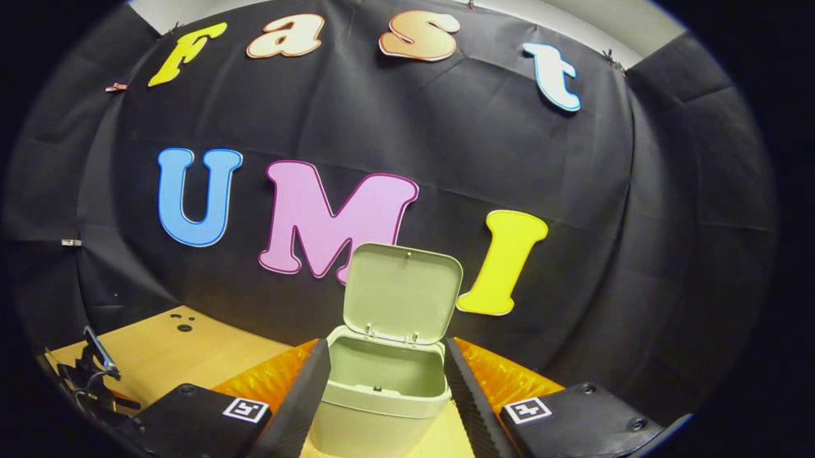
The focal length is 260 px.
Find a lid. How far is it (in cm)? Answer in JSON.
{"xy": [404, 280], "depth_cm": 43.6}
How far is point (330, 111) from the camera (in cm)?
53.2
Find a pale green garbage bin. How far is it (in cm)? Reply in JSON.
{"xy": [385, 397], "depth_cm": 25.5}
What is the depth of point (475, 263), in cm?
57.9
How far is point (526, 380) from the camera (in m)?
0.09
